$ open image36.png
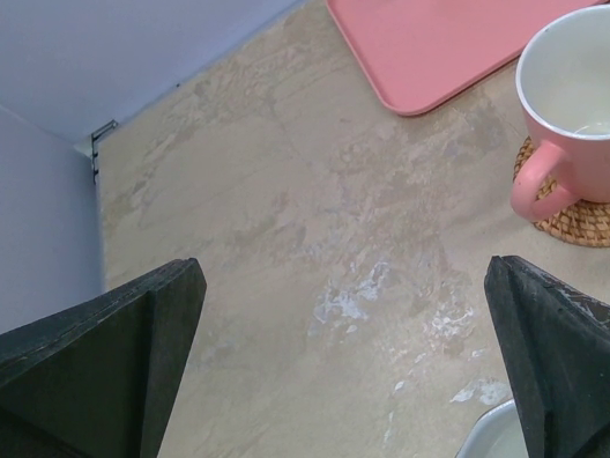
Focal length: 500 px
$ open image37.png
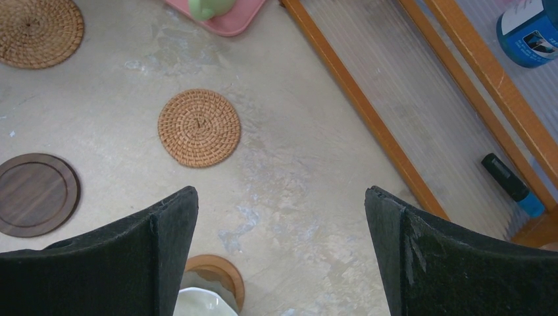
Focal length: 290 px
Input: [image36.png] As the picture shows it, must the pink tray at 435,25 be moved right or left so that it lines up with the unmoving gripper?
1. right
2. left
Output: 2
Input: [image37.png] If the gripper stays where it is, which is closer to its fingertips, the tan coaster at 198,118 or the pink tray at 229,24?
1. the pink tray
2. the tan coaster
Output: 2
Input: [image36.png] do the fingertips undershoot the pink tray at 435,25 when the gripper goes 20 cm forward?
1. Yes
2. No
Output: 1
